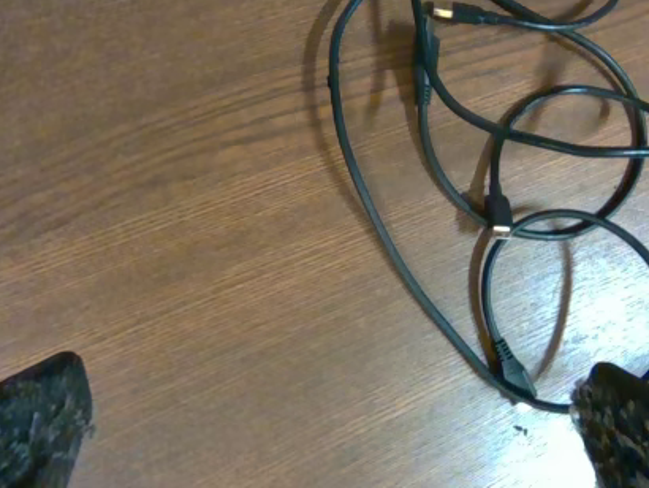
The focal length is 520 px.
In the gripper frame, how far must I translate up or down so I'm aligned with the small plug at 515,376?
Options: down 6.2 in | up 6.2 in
down 6.2 in

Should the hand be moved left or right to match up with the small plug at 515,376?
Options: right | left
right

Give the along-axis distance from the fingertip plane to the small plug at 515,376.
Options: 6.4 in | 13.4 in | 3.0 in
6.4 in

